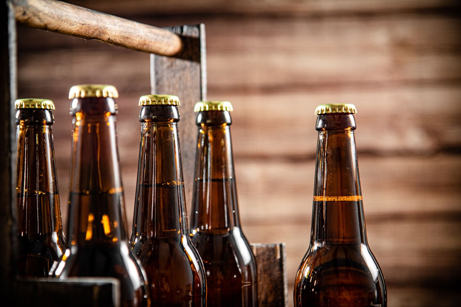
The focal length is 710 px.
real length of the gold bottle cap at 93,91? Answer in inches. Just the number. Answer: 1.3
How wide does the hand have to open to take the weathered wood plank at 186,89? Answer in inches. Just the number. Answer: 2.1
